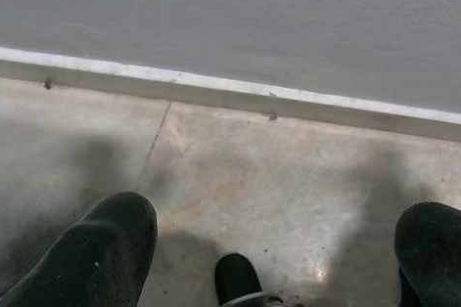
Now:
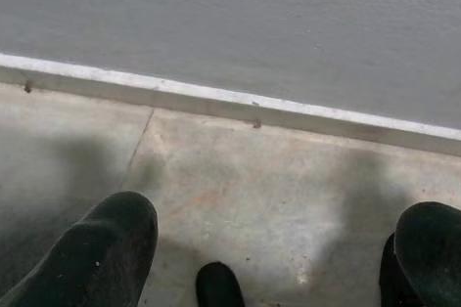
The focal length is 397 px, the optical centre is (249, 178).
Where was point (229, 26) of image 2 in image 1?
[246, 14]
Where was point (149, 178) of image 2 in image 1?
[166, 171]
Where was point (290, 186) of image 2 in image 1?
[307, 177]
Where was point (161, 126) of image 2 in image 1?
[177, 120]
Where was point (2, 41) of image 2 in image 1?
[23, 37]
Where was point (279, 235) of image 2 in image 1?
[297, 226]
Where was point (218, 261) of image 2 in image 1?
[237, 252]
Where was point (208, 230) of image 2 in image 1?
[226, 222]
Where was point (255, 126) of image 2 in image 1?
[272, 118]
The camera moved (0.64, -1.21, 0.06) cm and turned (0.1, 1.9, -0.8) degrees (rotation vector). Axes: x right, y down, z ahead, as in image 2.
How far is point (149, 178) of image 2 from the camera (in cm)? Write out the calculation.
In image 1: (166, 171)
Lens distortion: small
Corrected for the turn = (166, 171) rotated by (-0.1, -1.9, 0.8) degrees = (152, 170)
Shift in y = 170 - 178 = -8 px, too small to triangulate
Depth by eye ≈ 63.6 cm
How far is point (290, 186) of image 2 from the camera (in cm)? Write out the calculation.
In image 1: (307, 177)
Lens distortion: small
Corrected for the turn = (307, 177) rotated by (-0.1, -1.9, 0.8) degrees = (294, 178)
Shift in y = 178 - 186 = -8 px, too small to triangulate
Depth by eye ≈ 65.0 cm
